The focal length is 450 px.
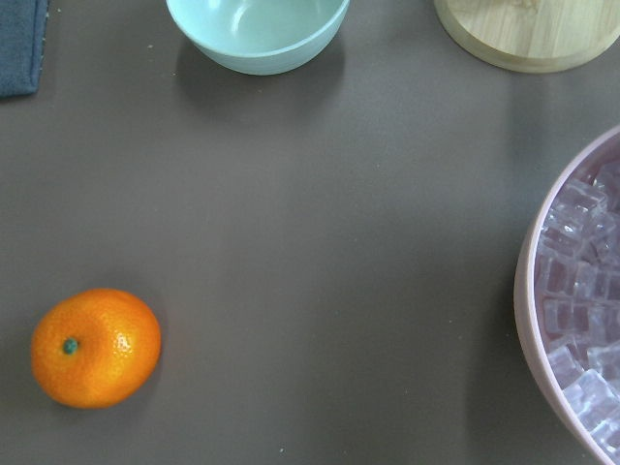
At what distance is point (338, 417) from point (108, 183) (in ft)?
0.791

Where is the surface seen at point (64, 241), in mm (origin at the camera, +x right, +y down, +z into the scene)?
(-185, 8, 336)

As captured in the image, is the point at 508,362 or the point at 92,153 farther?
the point at 92,153

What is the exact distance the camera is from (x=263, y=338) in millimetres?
306

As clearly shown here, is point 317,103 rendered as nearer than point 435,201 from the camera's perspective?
No

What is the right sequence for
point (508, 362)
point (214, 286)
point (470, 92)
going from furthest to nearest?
point (470, 92) → point (214, 286) → point (508, 362)

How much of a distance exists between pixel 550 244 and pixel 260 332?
0.191m

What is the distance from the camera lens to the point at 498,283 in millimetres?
301

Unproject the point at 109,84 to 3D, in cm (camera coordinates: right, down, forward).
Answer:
(-16.6, -12.0, 36.8)

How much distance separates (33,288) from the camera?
32.9cm

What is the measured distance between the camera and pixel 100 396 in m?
0.261

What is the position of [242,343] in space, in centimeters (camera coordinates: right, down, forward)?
(-4.7, 7.7, 30.6)

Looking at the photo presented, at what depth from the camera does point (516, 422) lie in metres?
0.279

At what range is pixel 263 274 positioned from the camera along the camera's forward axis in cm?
31.7

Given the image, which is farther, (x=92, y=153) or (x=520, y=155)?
(x=92, y=153)

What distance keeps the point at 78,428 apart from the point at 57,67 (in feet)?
0.944

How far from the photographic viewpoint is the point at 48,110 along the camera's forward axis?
0.367 meters

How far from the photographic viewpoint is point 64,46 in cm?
38.2

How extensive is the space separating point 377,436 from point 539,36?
30.7 centimetres

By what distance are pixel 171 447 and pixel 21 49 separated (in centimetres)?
33.5

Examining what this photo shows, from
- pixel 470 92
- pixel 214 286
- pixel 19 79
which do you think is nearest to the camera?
pixel 214 286

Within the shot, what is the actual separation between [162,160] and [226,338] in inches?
5.74

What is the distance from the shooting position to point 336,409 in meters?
0.290
